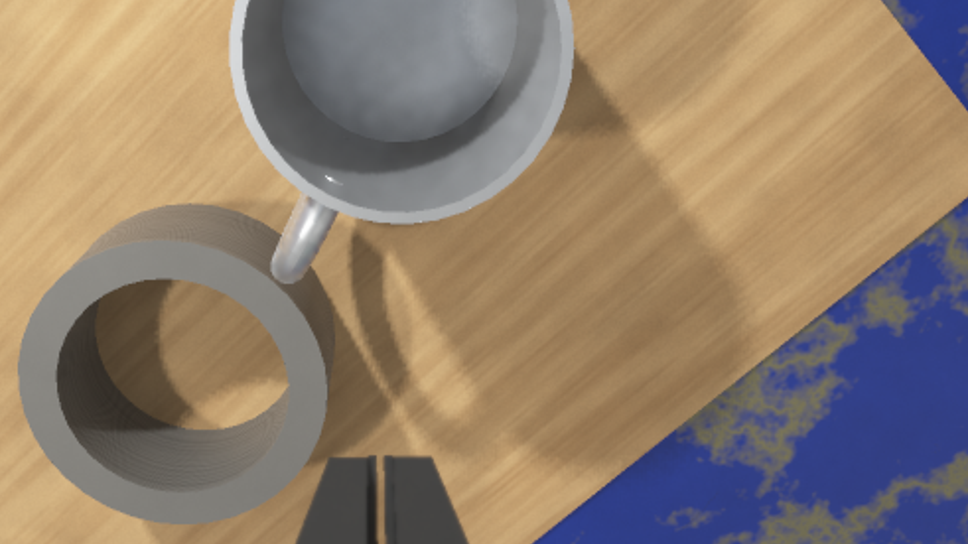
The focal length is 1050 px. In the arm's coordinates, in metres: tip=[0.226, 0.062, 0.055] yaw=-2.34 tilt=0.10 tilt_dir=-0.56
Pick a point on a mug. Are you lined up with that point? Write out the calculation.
Mug: at (399, 54)
Spot straight below the gripper: (387, 218)
Gap right in the image ≈ 0.003 m
Gap up in the image ≈ 0.031 m
Image right, in the arm's axes = (cos(yaw), sin(yaw)) = (cos(-2.34), sin(-2.34)) = (-0.696, -0.718)
Image up, in the arm's axes = (-sin(yaw), cos(yaw)) = (0.718, -0.696)
Move = gap right × image right + gap up × image up = 0.003 × (-0.696, -0.718) + 0.031 × (0.718, -0.696) = (0.020, -0.024) m
Goal = tip + move = (0.226, 0.062) + (0.020, -0.024) = (0.246, 0.038) m
Distance to move = √(0.020² + (-0.024)²) = 0.031 m
Lined up (within 0.02 m)? 0.031 ≥ 0.02, so no
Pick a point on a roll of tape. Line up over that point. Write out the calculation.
Roll of tape: at (146, 446)
Spot straight below the gripper: (387, 218)
Gap right in the image ≈ -0.088 m
Gap up in the image ≈ -0.105 m
Image right, in the arm's axes = (cos(yaw), sin(yaw)) = (cos(-2.34), sin(-2.34)) = (-0.696, -0.718)
Image up, in the arm's axes = (-sin(yaw), cos(yaw)) = (0.718, -0.696)
Move = gap right × image right + gap up × image up = -0.088 × (-0.696, -0.718) + (-0.105) × (0.718, -0.696) = (-0.014, 0.136) m
Goal = tip + move = (0.226, 0.062) + (-0.014, 0.136) = (0.212, 0.198) m
Distance to move = √((-0.014)² + 0.136²) = 0.137 m
Already lined up (within 0.02 m)? 0.137 ≥ 0.02, so no
